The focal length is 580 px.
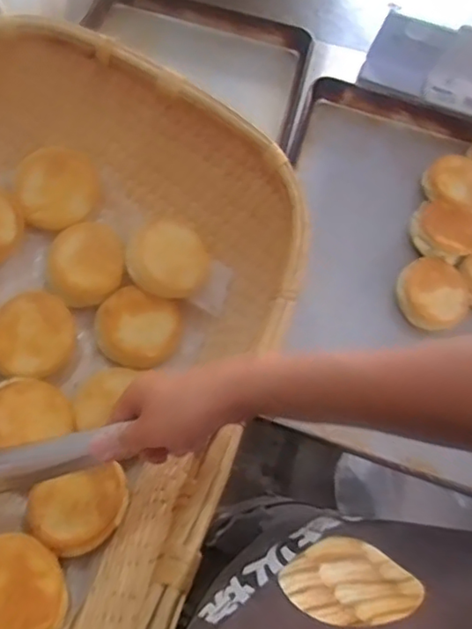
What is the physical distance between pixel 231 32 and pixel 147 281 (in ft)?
2.019

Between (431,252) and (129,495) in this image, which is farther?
(431,252)

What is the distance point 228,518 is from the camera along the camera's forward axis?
0.540 meters

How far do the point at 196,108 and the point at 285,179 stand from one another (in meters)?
0.134

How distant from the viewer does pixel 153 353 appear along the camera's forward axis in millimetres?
703

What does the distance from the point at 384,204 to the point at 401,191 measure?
0.151 feet

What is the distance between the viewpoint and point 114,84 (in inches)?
25.93

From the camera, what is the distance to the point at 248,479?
1.605 m

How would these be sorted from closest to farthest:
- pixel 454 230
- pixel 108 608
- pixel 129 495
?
pixel 108 608 < pixel 129 495 < pixel 454 230

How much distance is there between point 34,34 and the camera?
0.602m

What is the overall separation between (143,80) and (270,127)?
1.556 feet

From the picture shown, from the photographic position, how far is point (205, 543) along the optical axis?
0.516 m

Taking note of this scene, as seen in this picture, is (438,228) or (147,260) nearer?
(147,260)

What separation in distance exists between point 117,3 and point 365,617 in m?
1.051

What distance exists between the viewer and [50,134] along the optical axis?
0.683 m

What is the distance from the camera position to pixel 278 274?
0.677 metres

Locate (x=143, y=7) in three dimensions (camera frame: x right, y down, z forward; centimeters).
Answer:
(-17.4, -58.1, 103.7)

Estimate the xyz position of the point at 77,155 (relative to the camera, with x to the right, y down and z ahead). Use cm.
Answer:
(-19.1, -19.3, 67.0)

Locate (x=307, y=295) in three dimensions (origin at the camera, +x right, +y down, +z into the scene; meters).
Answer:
(0.104, -0.033, 0.894)

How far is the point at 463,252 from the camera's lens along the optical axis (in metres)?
0.893

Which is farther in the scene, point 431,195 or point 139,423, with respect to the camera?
point 431,195

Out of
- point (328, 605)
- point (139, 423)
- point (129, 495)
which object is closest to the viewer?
point (328, 605)

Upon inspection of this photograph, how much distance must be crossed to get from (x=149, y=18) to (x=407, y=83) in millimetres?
501
